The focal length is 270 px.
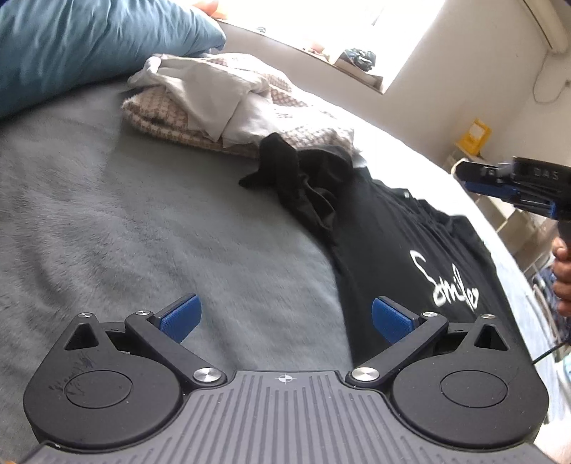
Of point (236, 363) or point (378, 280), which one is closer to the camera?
point (236, 363)

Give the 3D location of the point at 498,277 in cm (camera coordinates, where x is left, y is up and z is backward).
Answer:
(-49.7, -10.1, -47.8)

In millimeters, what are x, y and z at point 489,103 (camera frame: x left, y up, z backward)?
(-1542, 993, -1417)

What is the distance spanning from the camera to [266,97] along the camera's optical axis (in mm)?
320

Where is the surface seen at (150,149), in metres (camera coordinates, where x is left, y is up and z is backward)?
(0.150, 0.094, -0.260)

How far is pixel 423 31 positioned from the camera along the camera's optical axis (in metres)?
1.17

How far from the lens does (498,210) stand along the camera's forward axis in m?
1.32

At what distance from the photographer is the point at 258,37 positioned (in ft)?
4.01

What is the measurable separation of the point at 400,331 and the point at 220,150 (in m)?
0.28

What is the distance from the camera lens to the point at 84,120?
0.777 feet

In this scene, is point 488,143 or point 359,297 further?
point 488,143

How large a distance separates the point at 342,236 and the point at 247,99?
0.20m

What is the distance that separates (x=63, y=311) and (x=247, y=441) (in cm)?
14.9

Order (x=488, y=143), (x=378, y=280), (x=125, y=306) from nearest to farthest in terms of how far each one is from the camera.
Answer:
(x=125, y=306)
(x=378, y=280)
(x=488, y=143)

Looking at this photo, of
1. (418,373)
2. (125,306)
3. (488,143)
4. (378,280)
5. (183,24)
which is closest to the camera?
(418,373)

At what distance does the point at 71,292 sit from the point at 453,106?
2.12m

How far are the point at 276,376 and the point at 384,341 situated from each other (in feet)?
0.61

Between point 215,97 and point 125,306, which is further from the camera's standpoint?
point 215,97

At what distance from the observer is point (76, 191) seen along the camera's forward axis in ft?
0.58

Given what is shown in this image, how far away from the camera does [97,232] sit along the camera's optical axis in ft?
0.55

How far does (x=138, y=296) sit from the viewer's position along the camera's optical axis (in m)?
0.16

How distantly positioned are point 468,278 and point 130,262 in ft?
1.60

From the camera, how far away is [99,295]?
140 millimetres
